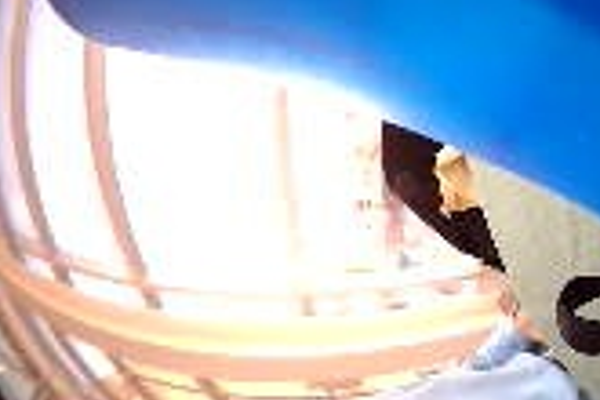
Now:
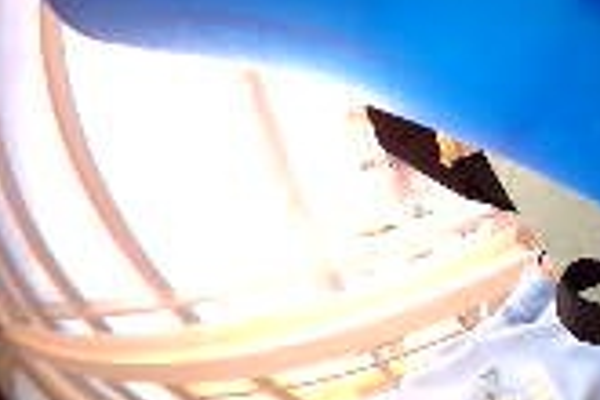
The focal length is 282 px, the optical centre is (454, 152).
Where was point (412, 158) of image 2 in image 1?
[412, 201]
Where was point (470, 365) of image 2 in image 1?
out of view
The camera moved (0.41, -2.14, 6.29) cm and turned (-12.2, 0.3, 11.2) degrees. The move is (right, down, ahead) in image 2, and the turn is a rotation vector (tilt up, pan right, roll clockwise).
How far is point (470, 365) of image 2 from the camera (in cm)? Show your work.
Match in image 1: out of view, so can't triangulate
Depth by eye: about 43.1 cm
